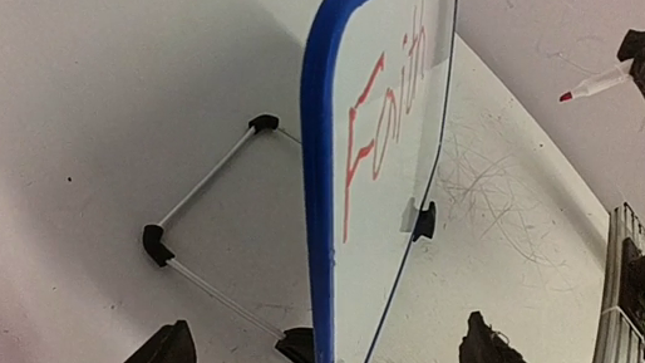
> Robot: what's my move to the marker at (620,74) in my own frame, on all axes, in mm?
143 to the right; 35 up; 110 forward
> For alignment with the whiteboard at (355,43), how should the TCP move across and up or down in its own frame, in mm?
6 to the right; 63 up
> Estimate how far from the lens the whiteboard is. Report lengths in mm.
97
